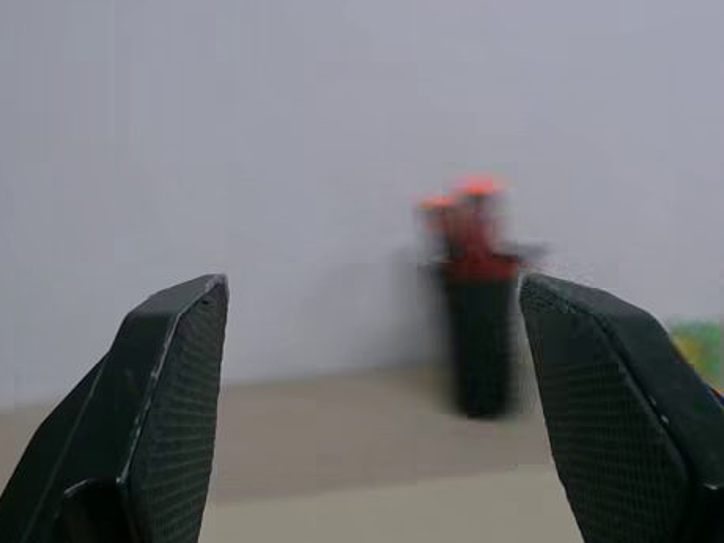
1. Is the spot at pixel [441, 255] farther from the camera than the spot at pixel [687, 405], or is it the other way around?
the spot at pixel [441, 255]
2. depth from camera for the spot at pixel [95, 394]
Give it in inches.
2.6 inches
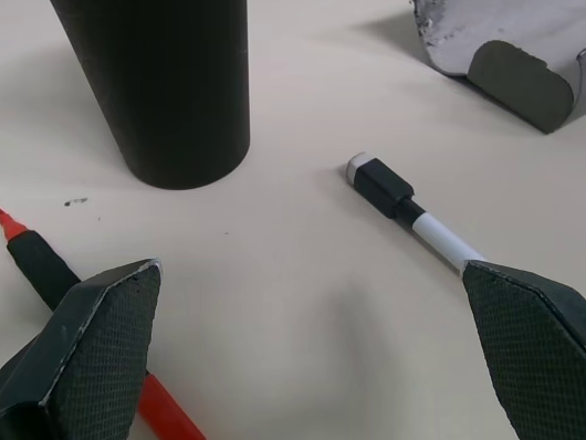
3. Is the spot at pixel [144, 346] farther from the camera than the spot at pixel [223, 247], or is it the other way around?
the spot at pixel [223, 247]
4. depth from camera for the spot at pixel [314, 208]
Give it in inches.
7.2 inches
